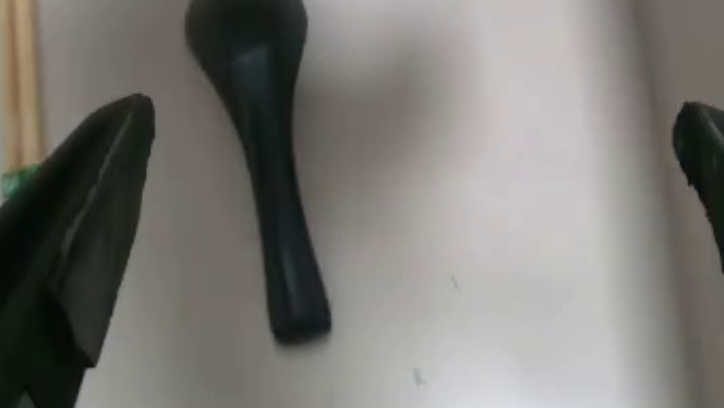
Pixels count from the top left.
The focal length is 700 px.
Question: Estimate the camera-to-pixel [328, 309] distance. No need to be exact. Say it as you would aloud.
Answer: Twenty-two centimetres.

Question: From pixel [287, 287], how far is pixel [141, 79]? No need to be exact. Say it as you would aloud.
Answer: Nine centimetres.

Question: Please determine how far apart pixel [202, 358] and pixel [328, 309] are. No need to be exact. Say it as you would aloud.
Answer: Four centimetres.

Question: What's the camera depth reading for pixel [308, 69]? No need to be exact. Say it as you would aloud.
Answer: Twenty-four centimetres.

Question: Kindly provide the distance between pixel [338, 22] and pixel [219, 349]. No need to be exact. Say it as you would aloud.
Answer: Eleven centimetres.

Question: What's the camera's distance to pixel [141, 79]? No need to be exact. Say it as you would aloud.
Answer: Twenty-three centimetres.

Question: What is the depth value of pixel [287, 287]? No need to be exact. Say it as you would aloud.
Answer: Twenty-one centimetres.

